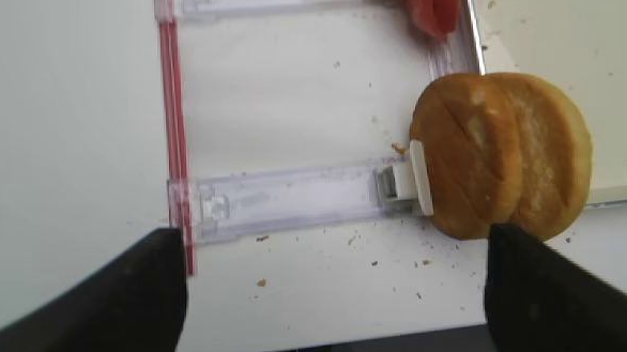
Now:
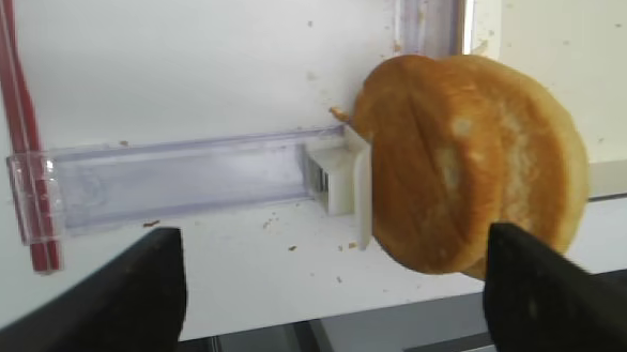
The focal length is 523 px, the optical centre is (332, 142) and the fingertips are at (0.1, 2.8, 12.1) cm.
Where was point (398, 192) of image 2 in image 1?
[448, 173]
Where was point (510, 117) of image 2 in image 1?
[518, 98]
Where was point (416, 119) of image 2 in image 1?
[449, 110]
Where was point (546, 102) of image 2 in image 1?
[538, 81]
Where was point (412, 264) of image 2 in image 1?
[470, 232]
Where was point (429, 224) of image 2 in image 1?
[473, 182]
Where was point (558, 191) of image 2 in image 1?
[564, 135]
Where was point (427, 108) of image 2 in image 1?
[455, 99]
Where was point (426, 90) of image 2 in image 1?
[452, 88]
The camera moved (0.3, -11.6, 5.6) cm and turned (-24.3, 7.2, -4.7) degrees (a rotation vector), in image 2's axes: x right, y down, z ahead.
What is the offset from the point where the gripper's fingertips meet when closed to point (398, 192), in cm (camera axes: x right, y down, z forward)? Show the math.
Same point in image 1: (448, 173)
Lens distortion: small
With the camera's turn undone = (448, 173) rotated by (24.3, -7.2, 4.7) degrees = (391, -49)
Disparity in y = -49 − 192 = -241 px
Pixels from centre = -49 − 142 = -191 px
Depth = (focal length × move down − pixels from centre × move ahead) / disparity = (523 × (-11.6) − (-191) × 5.6) / (-241) = (-6066.8 − (-1069.6)) / (-241) = -4997.2 / (-241) = 20.7 cm
Right of the camera = (x − centre x) × depth / focal length = (398 − 332) × 20.7 / 523 = 2.6 cm
Down from the camera = (y − centre y) × depth / focal length = (192 − 142) × 20.7 / 523 = 2.0 cm
Offset = (right, down, depth) − fingertips = (2.6, 2.0, 20.7) − (0.1, 2.8, 12.1) = (2.5, -0.8, 8.6) cm
Between the fingers? no
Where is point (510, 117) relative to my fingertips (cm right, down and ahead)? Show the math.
Same point in image 1: (518, 98)
Lens distortion: small
With the camera's turn undone = (518, 98) rotated by (24.3, -7.2, 4.7) degrees = (478, -127)
Disparity in y = -127 − 117 = -244 px
Pixels from centre = -127 − 142 = -269 px
Depth = (focal length × move down − pixels from centre × move ahead) / disparity = (523 × (-11.6) − (-269) × 5.6) / (-244) = (-6066.8 − (-1506.4)) / (-244) = -4560.4 / (-244) = 18.7 cm
Right of the camera = (x − centre x) × depth / focal length = (510 − 332) × 18.7 / 523 = 6.4 cm
Down from the camera = (y − centre y) × depth / focal length = (117 − 142) × 18.7 / 523 = -0.9 cm
Offset = (right, down, depth) − fingertips = (6.4, -0.9, 18.7) − (0.1, 2.8, 12.1) = (6.3, -3.7, 6.6) cm
Between the fingers? no
